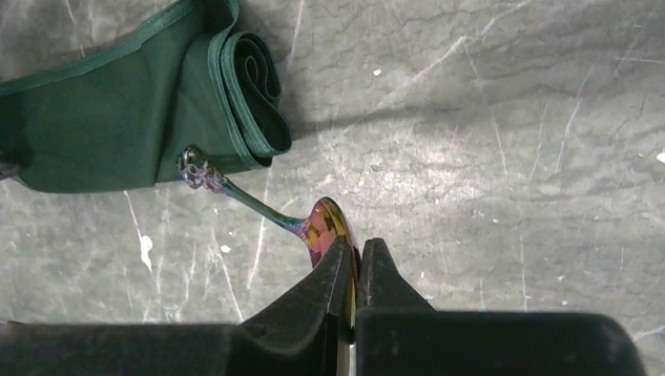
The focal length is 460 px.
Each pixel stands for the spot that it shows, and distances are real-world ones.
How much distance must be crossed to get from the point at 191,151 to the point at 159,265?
14.5cm

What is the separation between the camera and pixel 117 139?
1.007 ft

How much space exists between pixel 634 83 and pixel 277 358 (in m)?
0.194

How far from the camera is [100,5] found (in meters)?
0.297

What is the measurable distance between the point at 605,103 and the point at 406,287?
0.146 metres

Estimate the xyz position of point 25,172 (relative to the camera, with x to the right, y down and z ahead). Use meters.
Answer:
(-0.225, -0.011, 0.359)

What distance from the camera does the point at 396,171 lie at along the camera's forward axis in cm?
24.3

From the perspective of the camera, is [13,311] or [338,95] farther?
[13,311]

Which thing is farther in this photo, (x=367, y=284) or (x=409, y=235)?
(x=409, y=235)

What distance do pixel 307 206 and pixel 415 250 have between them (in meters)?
0.071

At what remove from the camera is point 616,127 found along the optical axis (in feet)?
0.604

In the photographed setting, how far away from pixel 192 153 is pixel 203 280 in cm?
12.9

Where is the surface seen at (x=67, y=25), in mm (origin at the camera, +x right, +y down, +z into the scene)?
(-173, -107, 317)

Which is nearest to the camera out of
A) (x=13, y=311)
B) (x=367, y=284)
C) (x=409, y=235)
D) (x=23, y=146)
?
(x=367, y=284)

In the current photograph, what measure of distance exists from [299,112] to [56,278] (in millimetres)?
336

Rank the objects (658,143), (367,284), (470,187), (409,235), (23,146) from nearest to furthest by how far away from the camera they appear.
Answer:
(367,284), (658,143), (470,187), (409,235), (23,146)

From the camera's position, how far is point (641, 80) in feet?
0.570

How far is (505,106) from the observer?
204mm

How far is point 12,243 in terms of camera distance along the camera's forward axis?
46.6 cm

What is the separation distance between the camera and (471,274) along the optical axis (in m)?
0.244

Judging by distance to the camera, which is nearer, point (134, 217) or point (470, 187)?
point (470, 187)

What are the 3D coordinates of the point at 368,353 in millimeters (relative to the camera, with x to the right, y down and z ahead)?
(3, 12, 32)

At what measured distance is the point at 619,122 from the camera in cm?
18.3
